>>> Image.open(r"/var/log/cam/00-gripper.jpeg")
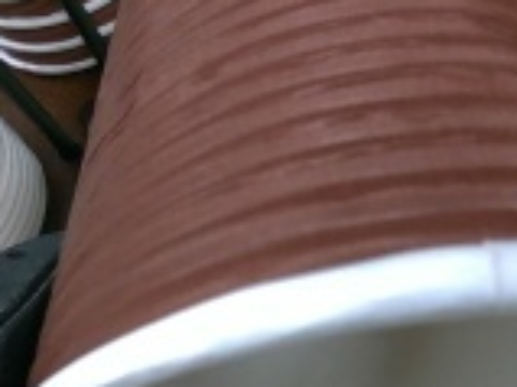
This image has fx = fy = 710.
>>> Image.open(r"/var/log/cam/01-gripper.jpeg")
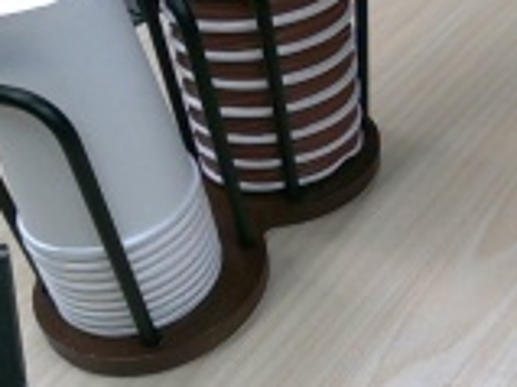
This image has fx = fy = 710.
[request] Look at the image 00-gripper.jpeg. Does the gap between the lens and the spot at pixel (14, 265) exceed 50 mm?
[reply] Yes.
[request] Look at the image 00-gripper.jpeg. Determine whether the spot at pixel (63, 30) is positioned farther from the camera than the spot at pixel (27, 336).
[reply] Yes.
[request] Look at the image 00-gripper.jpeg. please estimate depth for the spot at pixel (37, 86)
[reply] 288 mm.
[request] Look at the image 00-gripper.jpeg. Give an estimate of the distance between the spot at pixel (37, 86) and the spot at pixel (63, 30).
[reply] 35 mm.
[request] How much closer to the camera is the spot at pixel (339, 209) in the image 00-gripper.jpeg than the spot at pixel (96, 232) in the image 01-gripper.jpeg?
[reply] 208 mm.
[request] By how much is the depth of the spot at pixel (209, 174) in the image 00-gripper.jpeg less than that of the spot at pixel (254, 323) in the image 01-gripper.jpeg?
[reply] 244 mm.
